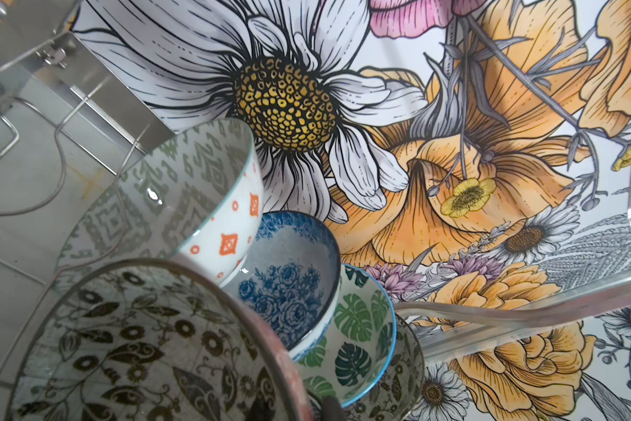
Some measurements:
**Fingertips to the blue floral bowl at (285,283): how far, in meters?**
0.154 meters.

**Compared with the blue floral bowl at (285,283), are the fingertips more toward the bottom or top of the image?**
Bottom.

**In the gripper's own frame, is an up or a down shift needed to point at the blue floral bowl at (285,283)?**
Down.

